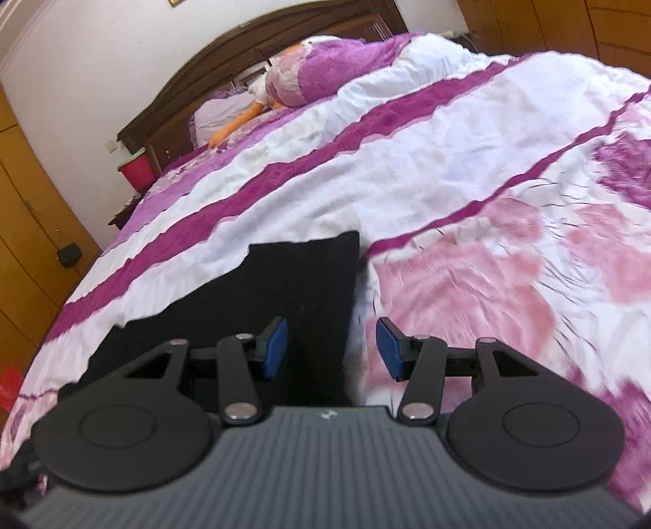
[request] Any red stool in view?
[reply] no
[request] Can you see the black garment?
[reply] yes
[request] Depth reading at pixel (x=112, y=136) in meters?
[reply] 1.721 m
